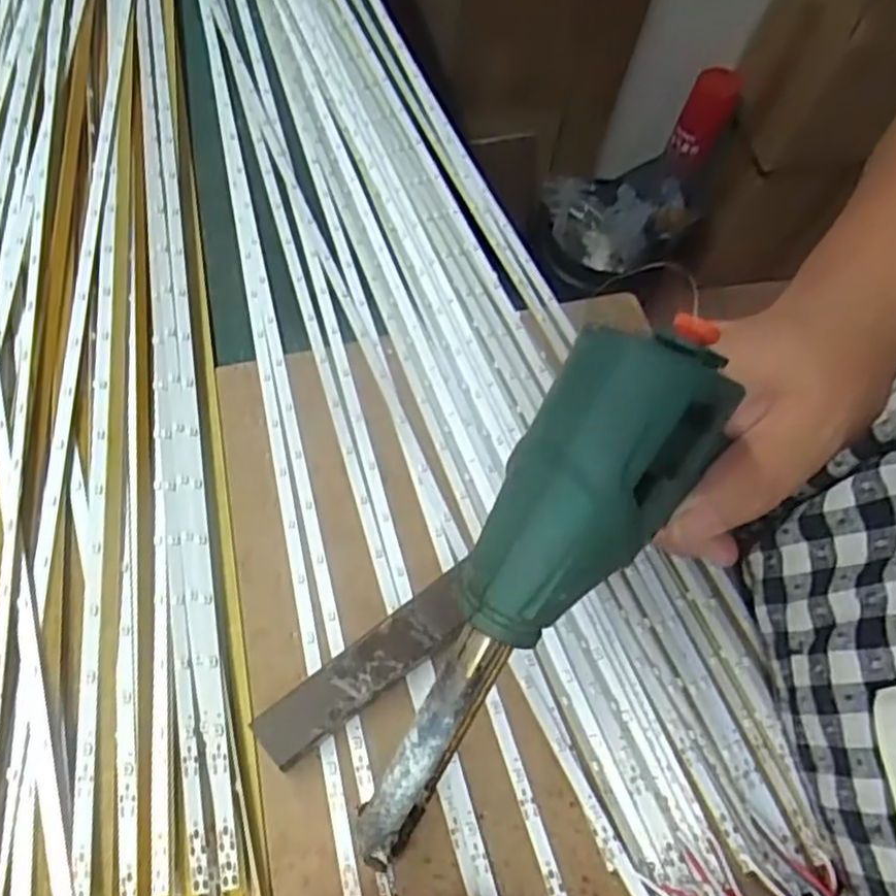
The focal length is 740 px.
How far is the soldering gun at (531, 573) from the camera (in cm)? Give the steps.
Endpoints: (679, 336), (377, 871)
Physical span ≈ 17.7 cm
Span in the image = sqrt((679 - 377)^2 + (871 - 336)^2) = 614 px
Distance from the camera = focal length * physical span / span in the image = 740 * 17.7 / 614 = 21.3 cm
